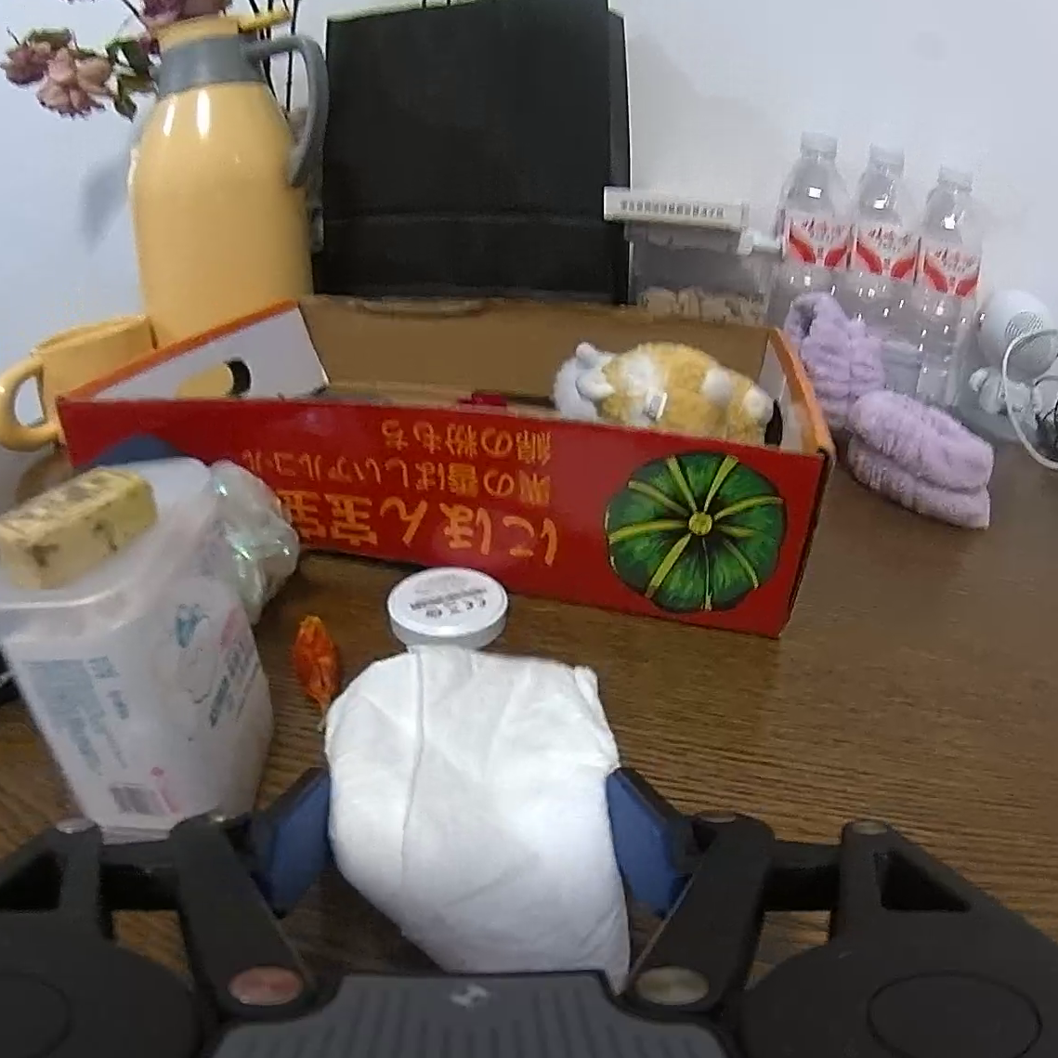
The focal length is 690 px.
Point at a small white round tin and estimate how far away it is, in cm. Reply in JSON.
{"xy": [449, 607], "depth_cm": 23.1}
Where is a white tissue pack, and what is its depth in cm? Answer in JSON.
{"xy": [472, 768], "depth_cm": 12.1}
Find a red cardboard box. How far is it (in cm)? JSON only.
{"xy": [472, 527], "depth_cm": 24.2}
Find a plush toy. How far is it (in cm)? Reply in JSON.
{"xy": [667, 392], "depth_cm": 25.7}
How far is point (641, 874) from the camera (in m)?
0.10
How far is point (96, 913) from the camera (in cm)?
6.6
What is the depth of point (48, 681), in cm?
11.9
